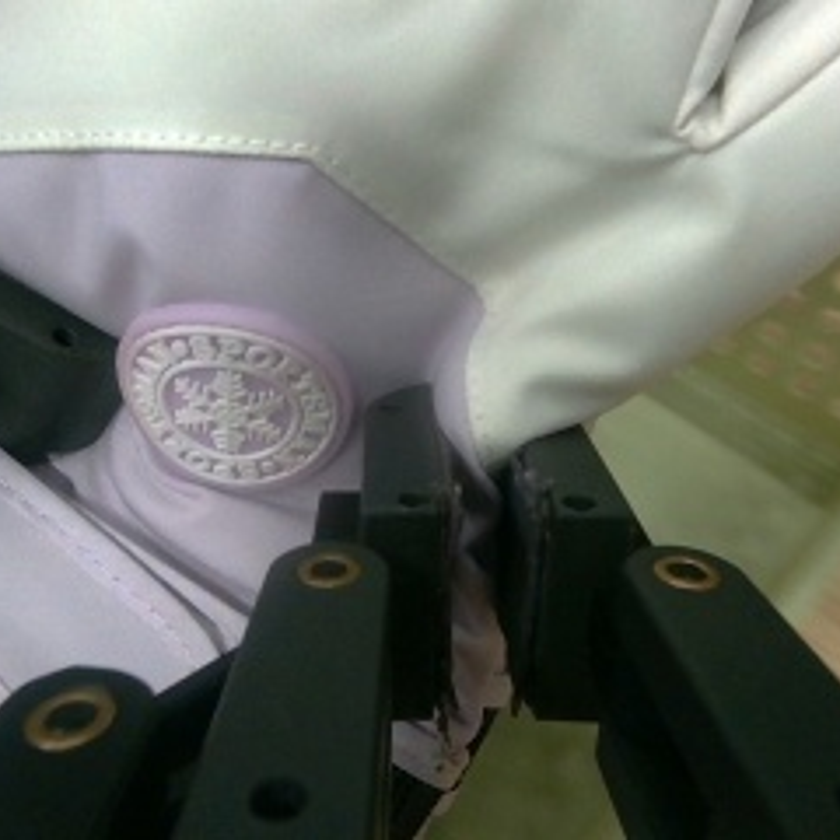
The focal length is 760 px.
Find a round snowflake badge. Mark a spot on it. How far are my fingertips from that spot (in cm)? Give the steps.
Where the fingertips would meet: pixel (447, 463), depth ≈ 11.2 cm
Round snowflake badge: pixel (232, 383), depth ≈ 8.9 cm
Forward = object depth − fingertip depth = 8.9 − 11.2 = -2.3 cm
Right of the fingertips ≈ -2.7 cm
Down from the fingertips ≈ -1.1 cm
Distance = √(forward² + right² + down²) = √((-2.3)² + (-2.7)² + (-1.1)²) = 3.7 cm
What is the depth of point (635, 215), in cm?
7.8
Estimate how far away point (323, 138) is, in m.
0.075
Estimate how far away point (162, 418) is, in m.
0.092
